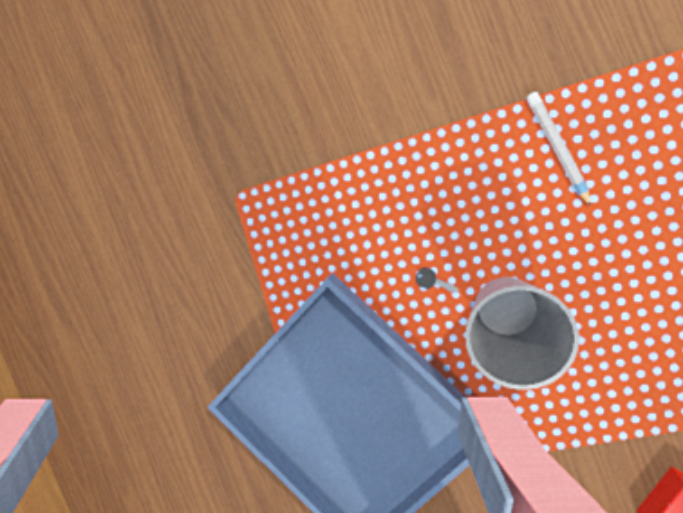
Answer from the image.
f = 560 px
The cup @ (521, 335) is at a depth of 49.8 cm.
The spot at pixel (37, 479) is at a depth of 60.1 cm.
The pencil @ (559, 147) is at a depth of 47.1 cm.
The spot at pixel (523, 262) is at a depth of 49.9 cm.
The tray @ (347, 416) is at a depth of 54.6 cm.
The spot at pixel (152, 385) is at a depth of 58.4 cm.
